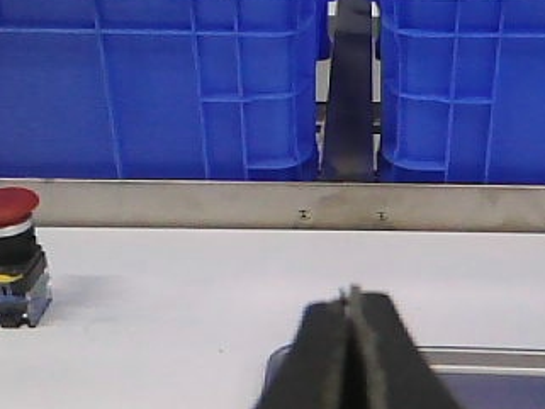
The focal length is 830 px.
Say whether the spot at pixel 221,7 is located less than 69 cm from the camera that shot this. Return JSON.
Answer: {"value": true}
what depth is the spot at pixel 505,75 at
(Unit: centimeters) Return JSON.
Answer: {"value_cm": 54.6}
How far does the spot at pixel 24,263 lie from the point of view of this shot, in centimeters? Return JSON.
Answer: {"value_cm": 50.0}
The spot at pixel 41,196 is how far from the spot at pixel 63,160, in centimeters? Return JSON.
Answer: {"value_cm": 3.1}
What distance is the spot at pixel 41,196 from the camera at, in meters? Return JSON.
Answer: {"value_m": 0.626}
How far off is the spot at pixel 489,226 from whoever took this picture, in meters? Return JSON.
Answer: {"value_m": 0.596}
